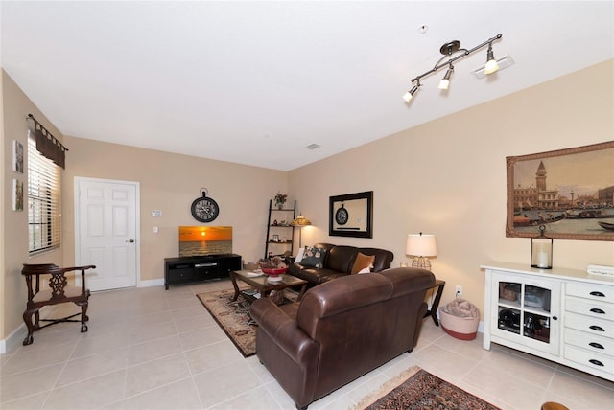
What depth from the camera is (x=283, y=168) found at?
646 cm

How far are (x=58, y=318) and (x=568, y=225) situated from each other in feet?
19.9

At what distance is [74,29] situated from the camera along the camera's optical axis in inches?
72.4

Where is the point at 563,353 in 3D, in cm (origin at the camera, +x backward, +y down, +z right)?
(-208, 127, 219)

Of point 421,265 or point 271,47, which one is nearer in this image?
point 271,47

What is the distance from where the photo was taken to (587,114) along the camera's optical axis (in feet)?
7.49

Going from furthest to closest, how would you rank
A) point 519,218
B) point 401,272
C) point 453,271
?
point 453,271, point 519,218, point 401,272

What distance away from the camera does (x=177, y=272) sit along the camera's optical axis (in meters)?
4.69

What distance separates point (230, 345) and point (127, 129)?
3651mm

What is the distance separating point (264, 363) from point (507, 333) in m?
2.39

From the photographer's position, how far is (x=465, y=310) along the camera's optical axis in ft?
9.36

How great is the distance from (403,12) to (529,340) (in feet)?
9.89

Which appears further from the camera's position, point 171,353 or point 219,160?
point 219,160

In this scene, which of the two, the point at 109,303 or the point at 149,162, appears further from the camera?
the point at 149,162

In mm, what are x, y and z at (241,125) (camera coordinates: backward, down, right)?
(-3688, -1198, -995)

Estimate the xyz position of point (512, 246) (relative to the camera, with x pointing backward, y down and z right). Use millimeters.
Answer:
(-2684, 460, 2267)

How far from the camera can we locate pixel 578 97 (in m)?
2.33

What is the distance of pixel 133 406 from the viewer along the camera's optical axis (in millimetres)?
1746

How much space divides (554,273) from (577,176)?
0.97 m

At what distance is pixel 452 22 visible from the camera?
1.75 metres

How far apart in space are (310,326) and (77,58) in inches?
119

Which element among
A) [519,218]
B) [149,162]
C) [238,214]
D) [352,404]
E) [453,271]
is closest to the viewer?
[352,404]

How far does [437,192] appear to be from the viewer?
132 inches
